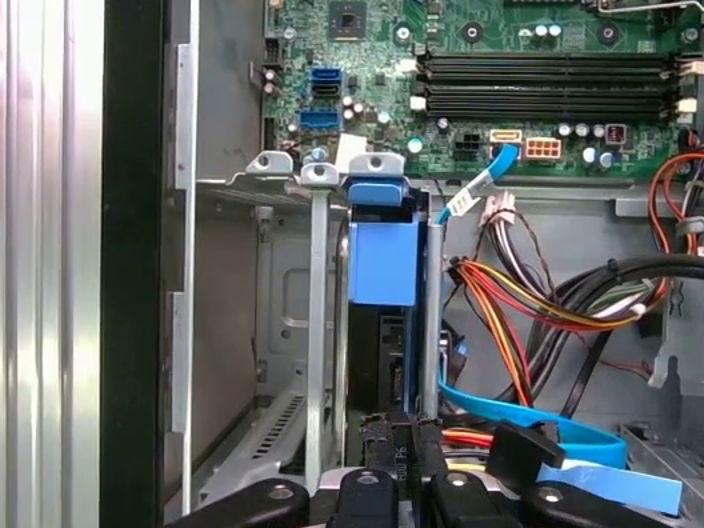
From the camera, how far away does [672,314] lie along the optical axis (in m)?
0.255

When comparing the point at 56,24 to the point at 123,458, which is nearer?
the point at 123,458

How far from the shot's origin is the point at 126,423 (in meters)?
0.164

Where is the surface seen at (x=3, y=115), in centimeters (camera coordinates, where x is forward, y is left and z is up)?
(35.1, 23.4, 10.0)

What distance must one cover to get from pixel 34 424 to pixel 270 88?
0.275 meters

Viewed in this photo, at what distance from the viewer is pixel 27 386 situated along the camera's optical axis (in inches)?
14.15

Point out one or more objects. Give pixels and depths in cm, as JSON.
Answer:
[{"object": "disk", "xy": [382, 324], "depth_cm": 17.5}]

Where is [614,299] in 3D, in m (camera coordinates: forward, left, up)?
(0.295, -0.148, -0.020)

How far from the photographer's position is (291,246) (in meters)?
0.333

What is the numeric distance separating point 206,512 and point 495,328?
18.3 cm

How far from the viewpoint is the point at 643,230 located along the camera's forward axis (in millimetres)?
305

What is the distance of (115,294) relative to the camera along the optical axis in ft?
0.532

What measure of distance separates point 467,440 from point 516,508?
0.068m

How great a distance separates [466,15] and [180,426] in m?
0.263

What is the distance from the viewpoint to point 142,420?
164 mm

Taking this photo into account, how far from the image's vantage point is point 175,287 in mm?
168

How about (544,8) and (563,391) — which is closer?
(544,8)

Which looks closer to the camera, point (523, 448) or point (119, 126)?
point (523, 448)
